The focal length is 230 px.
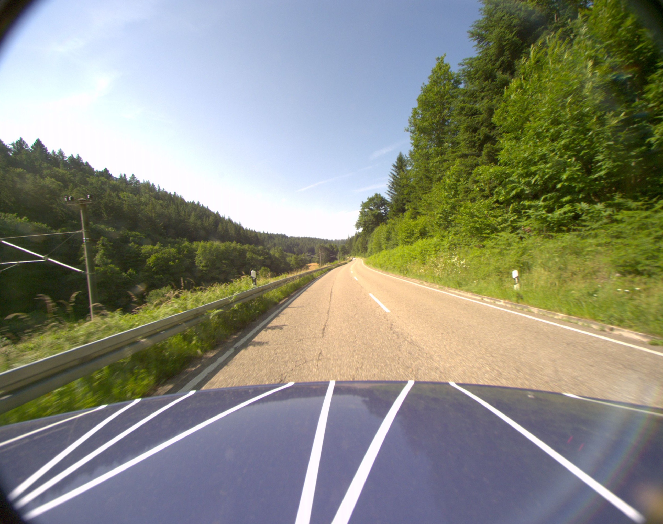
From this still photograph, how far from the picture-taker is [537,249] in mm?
9209

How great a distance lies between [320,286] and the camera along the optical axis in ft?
50.4

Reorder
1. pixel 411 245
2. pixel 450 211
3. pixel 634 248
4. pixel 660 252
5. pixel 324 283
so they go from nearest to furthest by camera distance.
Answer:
pixel 660 252 → pixel 634 248 → pixel 324 283 → pixel 450 211 → pixel 411 245

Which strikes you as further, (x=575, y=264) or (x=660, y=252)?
(x=575, y=264)

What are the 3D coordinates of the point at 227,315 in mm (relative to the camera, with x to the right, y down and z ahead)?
(-2416, 1167, 5311)

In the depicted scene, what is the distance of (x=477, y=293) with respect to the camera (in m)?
9.53

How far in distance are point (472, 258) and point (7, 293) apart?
115 meters

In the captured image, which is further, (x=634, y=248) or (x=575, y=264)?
(x=575, y=264)

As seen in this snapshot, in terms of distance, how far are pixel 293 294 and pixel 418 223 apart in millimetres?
20117

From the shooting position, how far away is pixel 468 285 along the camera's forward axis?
10.3 meters

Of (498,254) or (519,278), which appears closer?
(519,278)

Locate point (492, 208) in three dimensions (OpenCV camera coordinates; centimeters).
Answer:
(925, -324, 1353)

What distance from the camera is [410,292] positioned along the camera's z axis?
11.6m

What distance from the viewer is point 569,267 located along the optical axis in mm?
7154

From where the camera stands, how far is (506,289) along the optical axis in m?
8.14

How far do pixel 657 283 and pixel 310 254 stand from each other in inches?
2469

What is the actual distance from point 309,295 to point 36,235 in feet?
356

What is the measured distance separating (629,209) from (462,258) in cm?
688

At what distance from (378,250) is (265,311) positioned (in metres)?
45.5

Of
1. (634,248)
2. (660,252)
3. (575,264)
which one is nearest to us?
(660,252)

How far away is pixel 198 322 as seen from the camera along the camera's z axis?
14.7 ft

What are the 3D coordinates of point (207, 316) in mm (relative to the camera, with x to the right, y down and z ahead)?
(-2528, 1034, 4678)

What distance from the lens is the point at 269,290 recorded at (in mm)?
9299
